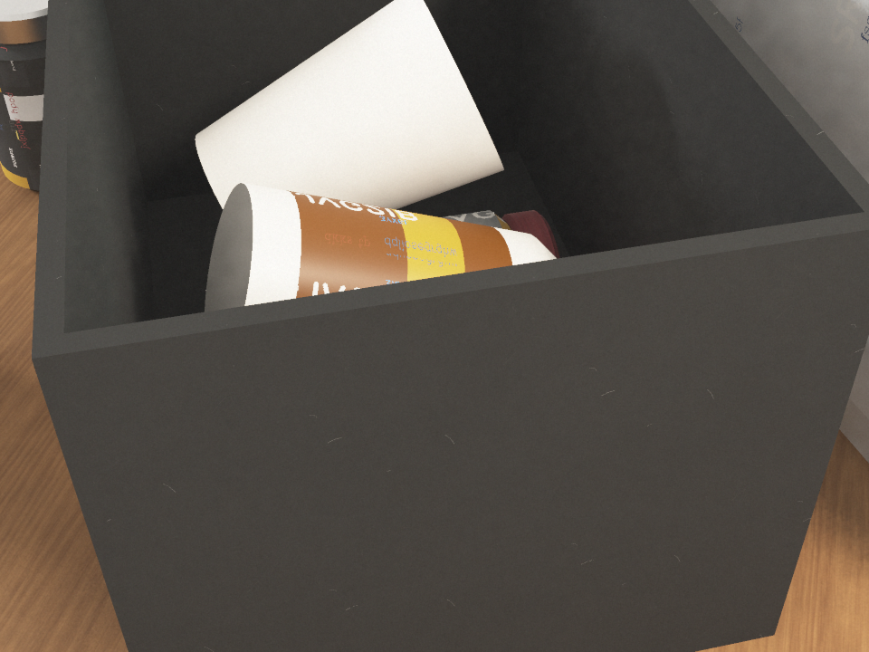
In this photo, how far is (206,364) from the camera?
0.851 feet

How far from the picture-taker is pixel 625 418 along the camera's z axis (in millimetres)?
303

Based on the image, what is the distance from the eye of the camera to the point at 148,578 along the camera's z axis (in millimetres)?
303

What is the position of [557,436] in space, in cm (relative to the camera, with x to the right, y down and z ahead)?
(3.1, 2.8, 30.1)

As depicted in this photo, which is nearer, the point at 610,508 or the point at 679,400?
the point at 679,400

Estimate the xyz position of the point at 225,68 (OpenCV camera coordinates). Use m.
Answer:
(-0.095, -0.117, 0.537)

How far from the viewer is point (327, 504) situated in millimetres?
299

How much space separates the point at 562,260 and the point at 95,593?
0.228 m

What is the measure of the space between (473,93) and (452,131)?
0.178 meters

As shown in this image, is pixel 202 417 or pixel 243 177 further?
pixel 243 177

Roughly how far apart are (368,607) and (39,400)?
8.23 inches

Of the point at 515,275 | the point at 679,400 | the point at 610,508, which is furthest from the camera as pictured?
the point at 610,508

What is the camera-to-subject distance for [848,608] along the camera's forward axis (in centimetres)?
39.9

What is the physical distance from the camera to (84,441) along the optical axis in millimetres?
267

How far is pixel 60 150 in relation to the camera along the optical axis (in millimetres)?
306

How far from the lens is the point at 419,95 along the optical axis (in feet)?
1.307

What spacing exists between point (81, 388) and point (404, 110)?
18.1cm
